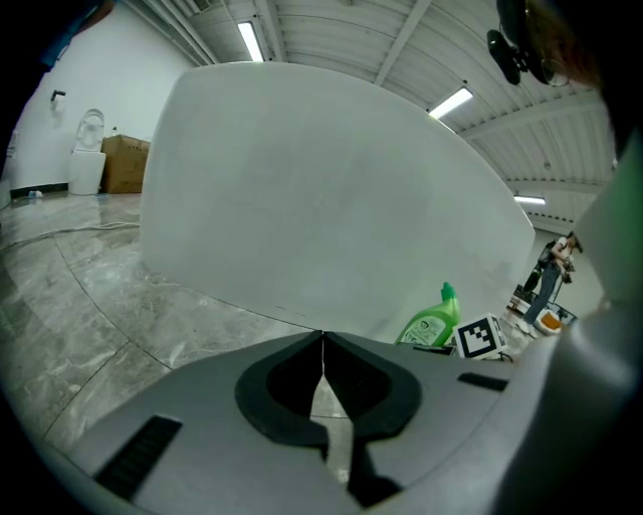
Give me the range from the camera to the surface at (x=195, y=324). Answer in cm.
about 24.2 cm
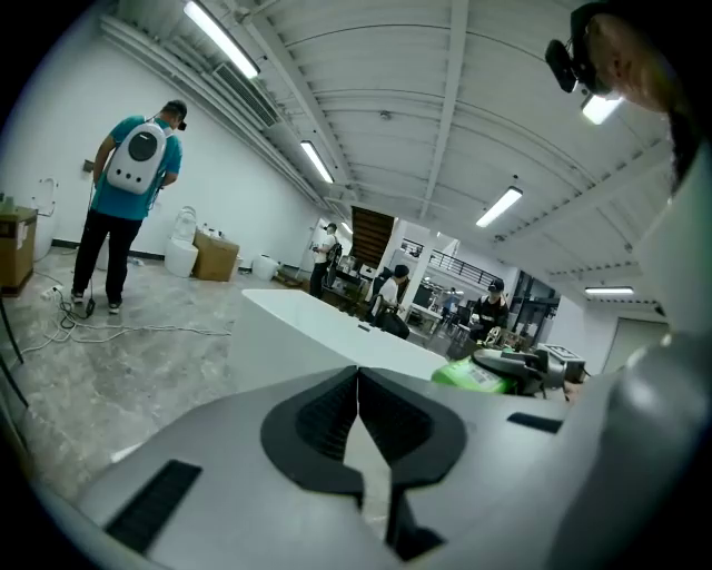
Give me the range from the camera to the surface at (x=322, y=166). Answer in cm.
about 276.5 cm
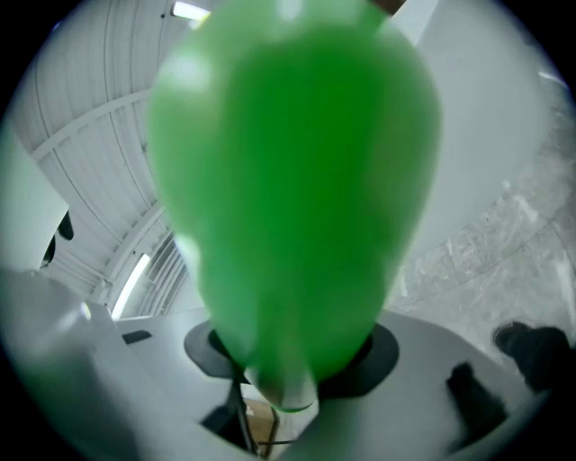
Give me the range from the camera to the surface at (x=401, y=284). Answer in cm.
about 54.5 cm
